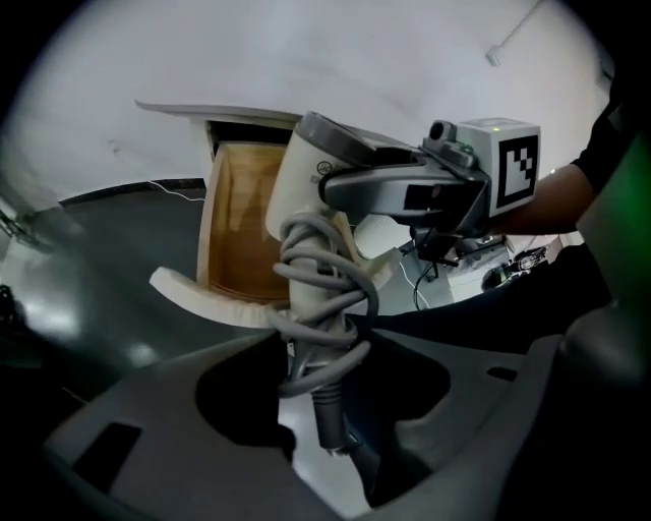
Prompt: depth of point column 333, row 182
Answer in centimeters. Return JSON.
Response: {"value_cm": 9.9}

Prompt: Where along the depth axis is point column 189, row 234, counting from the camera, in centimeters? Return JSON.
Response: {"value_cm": 73.9}

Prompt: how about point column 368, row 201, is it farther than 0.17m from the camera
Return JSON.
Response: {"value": false}

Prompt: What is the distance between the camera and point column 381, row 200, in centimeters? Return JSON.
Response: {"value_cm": 10.4}

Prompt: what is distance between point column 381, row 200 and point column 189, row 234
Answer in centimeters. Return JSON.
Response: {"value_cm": 106.6}

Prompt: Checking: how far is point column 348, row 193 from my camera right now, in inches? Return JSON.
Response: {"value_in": 4.0}

